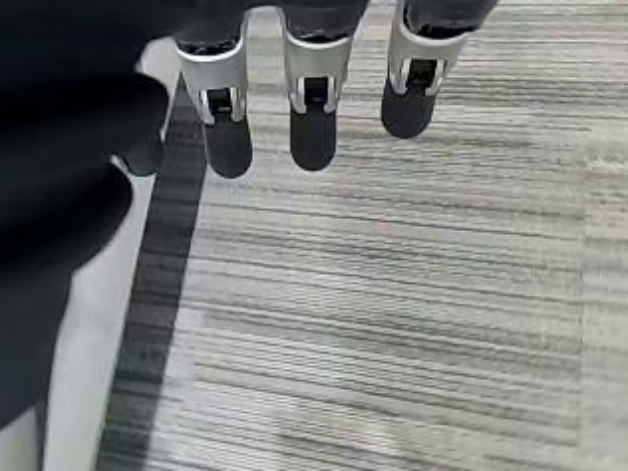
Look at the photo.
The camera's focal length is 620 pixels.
<question>Please tell me the depth of the spot at column 591, row 434 as seen from the camera. No need to be exact. Reply in plain English.</question>
<answer>Seen from the camera, the spot at column 591, row 434 lies at a depth of 60 cm.</answer>
<question>The spot at column 412, row 444 to the spot at column 597, row 400, how far? No need to be exact. Reply in plain English.</question>
<answer>A straight line from the spot at column 412, row 444 to the spot at column 597, row 400 would be 17 cm long.</answer>
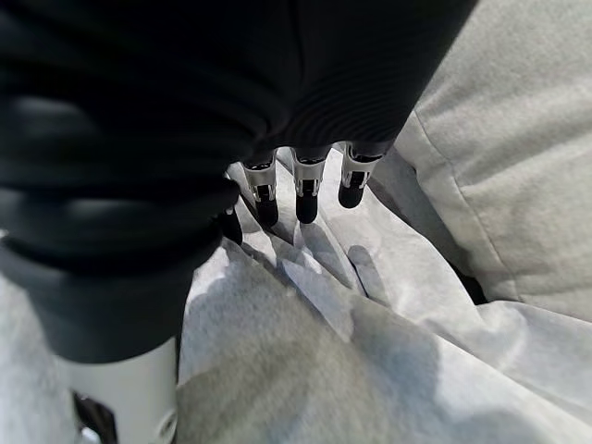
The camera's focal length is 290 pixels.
<question>Please tell me the depth of the spot at column 585, row 275 as seen from the camera. No need to be exact. Reply in plain English.</question>
<answer>Seen from the camera, the spot at column 585, row 275 lies at a depth of 21 cm.</answer>
<question>The spot at column 585, row 275 to the spot at column 530, row 85, how far? No need to be exact. Reply in plain English.</question>
<answer>A straight line from the spot at column 585, row 275 to the spot at column 530, row 85 would be 14 cm long.</answer>
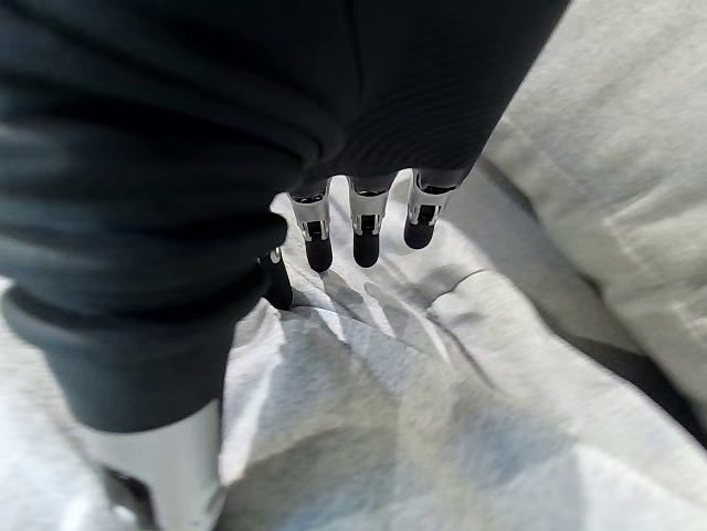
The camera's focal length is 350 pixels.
<question>Please tell me the depth of the spot at column 515, row 360 as seen from the camera. No need to be exact. Reply in plain English.</question>
<answer>Seen from the camera, the spot at column 515, row 360 lies at a depth of 19 cm.</answer>
<question>The spot at column 446, row 120 to the spot at column 293, row 29, how far? No need to be exact. Reply in plain English.</question>
<answer>A straight line from the spot at column 446, row 120 to the spot at column 293, row 29 would be 4 cm long.</answer>
